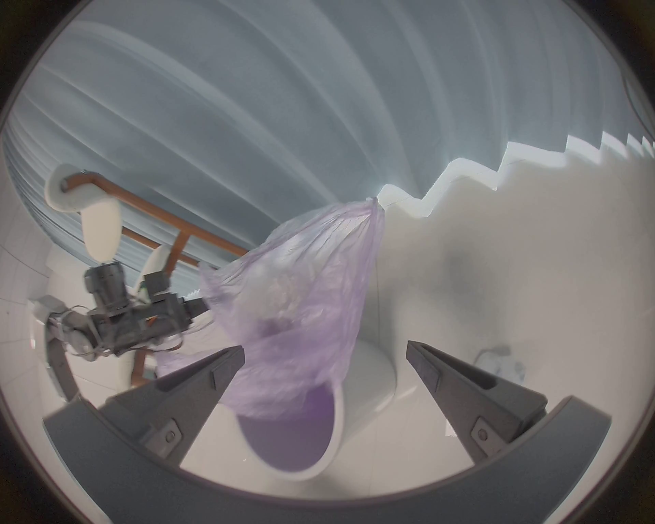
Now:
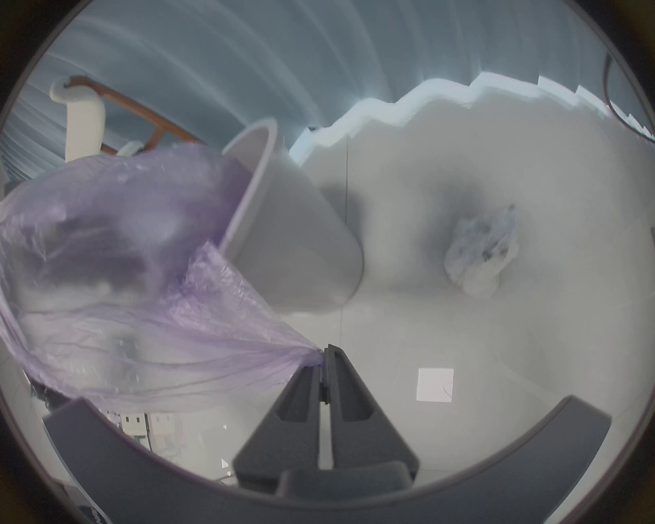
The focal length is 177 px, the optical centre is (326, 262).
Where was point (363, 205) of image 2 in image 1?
[395, 322]
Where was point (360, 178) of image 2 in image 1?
[391, 291]
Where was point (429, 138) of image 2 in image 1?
[459, 248]
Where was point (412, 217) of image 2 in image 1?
[440, 342]
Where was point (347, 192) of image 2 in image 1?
[380, 304]
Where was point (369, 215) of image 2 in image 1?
[401, 333]
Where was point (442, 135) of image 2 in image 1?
[471, 244]
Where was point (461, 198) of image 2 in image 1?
[485, 326]
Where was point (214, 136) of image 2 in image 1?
[241, 222]
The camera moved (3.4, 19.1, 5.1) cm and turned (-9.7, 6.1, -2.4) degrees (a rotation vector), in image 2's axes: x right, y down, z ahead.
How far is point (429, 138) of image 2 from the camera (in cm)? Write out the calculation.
Match in image 1: (459, 248)
Lens distortion: too large to triangulate
Depth ≈ 30.4 cm
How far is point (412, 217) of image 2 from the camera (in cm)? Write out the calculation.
Match in image 1: (440, 342)
Lens distortion: too large to triangulate
Depth ≈ 29.0 cm
